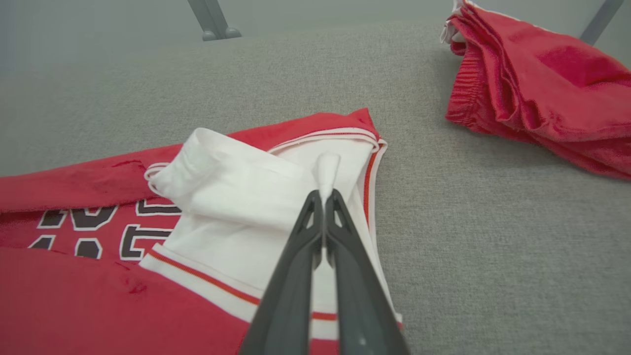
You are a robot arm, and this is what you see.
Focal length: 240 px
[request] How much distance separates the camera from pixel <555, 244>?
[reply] roughly 14.9 cm
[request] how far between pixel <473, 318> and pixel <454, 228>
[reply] roughly 5.3 cm
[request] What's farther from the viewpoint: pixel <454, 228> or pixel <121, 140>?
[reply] pixel <121, 140>
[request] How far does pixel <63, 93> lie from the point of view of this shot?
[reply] roughly 31.2 cm
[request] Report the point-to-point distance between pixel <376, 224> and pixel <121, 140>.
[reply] roughly 25.6 cm
